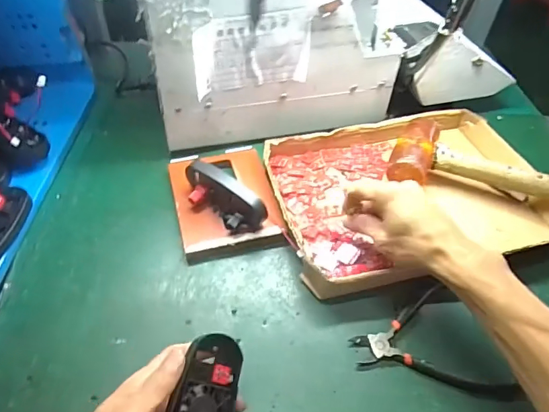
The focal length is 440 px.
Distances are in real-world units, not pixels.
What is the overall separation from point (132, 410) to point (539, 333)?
0.983 ft

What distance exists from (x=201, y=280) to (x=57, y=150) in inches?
11.46

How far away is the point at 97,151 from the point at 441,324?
489mm

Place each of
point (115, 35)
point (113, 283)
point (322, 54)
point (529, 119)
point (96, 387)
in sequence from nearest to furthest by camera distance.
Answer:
point (96, 387), point (113, 283), point (322, 54), point (529, 119), point (115, 35)

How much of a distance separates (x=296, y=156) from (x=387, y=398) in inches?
12.56

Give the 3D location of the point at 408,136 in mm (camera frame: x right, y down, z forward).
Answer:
(169, -89, 567)

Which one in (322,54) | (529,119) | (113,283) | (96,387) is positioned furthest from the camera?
(529,119)

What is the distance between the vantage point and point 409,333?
462 mm

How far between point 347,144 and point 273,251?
204 millimetres

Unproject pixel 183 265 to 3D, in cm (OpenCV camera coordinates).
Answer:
(-10.3, 6.8, 49.3)

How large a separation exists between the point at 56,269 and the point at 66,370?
12.1 cm

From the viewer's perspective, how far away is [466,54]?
62.0 centimetres

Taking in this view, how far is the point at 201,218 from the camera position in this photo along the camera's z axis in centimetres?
52.4

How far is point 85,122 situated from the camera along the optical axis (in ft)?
2.092

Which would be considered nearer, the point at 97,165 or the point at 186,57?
the point at 186,57

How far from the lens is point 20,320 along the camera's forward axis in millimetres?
442

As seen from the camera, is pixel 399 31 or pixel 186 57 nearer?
pixel 186 57

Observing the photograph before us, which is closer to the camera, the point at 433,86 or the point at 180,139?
the point at 180,139

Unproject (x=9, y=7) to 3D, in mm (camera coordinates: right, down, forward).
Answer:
(-355, -266, 572)

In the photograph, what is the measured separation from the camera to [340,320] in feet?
1.500

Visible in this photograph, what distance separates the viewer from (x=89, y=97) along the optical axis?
66.0 centimetres

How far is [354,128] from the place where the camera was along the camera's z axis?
23.94 inches

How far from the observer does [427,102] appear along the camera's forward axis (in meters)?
0.657
